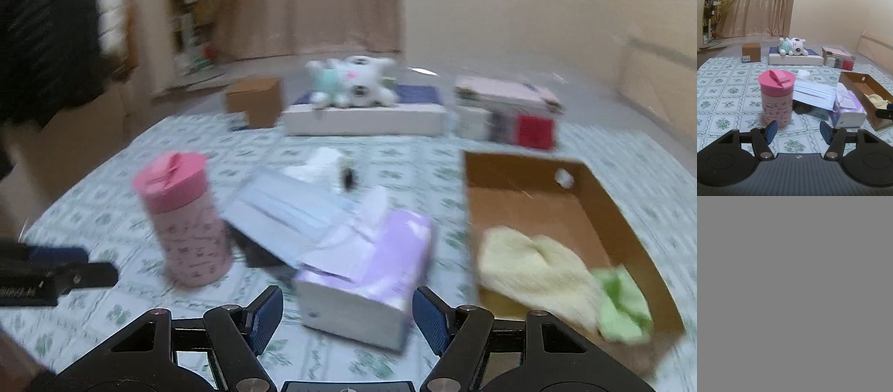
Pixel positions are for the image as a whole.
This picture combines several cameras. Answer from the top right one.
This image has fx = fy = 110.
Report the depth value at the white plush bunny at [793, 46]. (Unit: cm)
63.5 cm.
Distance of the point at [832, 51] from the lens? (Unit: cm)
74.3 cm.
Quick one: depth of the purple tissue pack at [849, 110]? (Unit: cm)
28.6 cm.
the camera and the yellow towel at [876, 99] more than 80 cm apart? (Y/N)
N.
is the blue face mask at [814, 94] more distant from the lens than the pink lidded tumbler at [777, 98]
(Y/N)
Y.
